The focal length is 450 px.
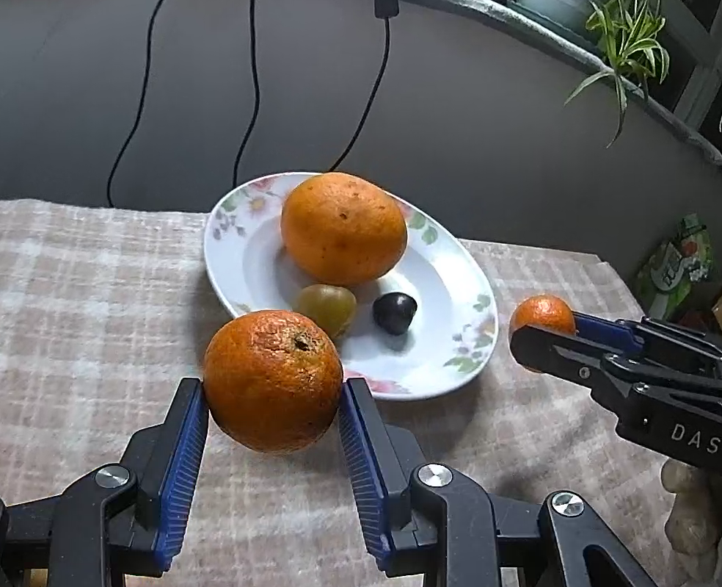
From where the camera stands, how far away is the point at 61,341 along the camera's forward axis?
0.595 feet

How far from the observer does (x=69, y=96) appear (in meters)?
0.308

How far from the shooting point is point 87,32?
27.6 centimetres

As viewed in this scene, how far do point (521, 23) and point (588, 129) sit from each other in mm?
186

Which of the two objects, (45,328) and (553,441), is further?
(553,441)

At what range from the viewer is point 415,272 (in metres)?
0.300

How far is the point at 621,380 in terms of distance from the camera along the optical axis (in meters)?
0.151

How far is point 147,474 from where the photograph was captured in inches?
2.91

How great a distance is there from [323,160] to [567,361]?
0.333 meters

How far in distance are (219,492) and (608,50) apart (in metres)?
0.460

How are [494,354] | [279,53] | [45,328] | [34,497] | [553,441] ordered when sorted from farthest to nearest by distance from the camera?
1. [279,53]
2. [494,354]
3. [553,441]
4. [45,328]
5. [34,497]

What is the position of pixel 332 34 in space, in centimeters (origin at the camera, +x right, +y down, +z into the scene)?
(-1.7, -22.3, 34.5)

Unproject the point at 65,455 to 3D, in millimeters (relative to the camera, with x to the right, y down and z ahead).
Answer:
(-118, 69, 148)

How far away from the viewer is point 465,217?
1.816ft

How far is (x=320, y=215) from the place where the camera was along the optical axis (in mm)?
235

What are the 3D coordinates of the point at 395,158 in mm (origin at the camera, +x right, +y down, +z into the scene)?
(40, -141, 462)

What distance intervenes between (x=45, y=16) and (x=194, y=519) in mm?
383

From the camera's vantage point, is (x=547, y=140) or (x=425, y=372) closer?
(x=425, y=372)

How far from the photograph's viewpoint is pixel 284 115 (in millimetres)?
390

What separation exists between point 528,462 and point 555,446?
2.8 cm

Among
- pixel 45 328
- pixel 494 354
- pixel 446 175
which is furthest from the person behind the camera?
pixel 446 175

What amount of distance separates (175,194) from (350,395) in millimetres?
370
